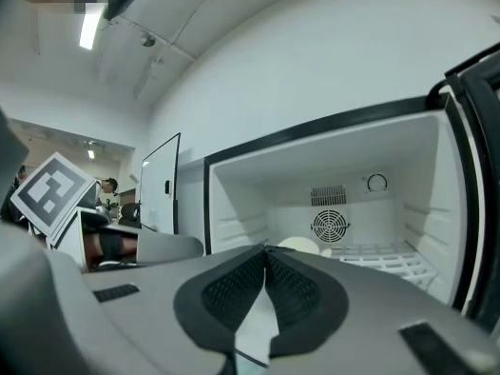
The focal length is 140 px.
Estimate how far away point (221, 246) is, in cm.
26.5
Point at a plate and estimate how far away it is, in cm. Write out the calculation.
Position in the image: (298, 245)
Edges: (284, 240), (319, 248)
Apparent size = sqrt((319 - 284)**2 + (248 - 240)**2) = 36 px
Real size ~ 6.4 cm
Depth = focal length * real size / apparent size = 140 * 6.4 / 36 = 24.9 cm
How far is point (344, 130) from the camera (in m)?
0.152
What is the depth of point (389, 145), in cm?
16.3
